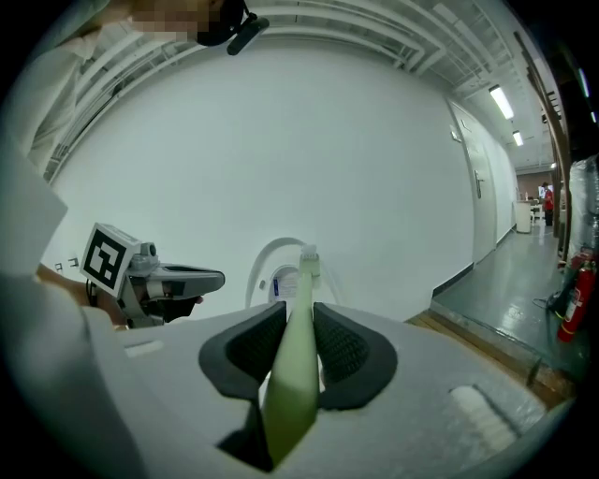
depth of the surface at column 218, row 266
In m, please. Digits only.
0.641
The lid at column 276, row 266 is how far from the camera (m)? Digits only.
0.604
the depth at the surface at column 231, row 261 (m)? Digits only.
0.646
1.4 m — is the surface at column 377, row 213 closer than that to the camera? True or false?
true
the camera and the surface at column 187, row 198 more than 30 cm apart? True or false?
true
